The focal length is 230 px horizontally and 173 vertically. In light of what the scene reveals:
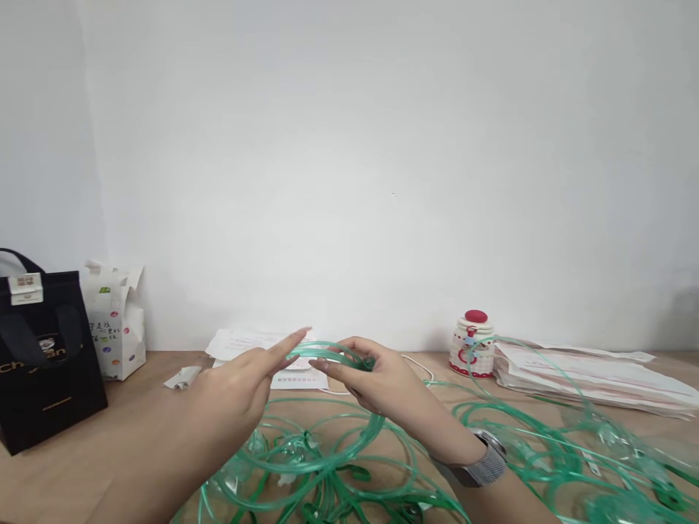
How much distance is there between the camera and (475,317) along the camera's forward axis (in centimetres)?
57.2

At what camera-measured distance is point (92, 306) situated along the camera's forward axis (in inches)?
14.41

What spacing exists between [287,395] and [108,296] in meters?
0.459

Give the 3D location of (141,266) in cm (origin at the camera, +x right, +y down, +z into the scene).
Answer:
(-52.0, 1.5, 47.1)

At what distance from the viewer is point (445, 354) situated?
684mm

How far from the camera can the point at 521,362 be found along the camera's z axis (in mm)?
555

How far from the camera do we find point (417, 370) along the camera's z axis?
572mm

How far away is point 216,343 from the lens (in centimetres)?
45.4

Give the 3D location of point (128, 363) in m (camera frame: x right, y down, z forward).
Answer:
(-0.470, 0.291, 0.394)

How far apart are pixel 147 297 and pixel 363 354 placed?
1.929ft

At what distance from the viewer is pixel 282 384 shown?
0.441 meters

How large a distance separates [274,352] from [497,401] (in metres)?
0.507

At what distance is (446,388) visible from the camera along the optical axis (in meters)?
0.523

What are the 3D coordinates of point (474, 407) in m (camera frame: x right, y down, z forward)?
(0.210, 0.340, 0.467)

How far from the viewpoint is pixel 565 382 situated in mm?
527
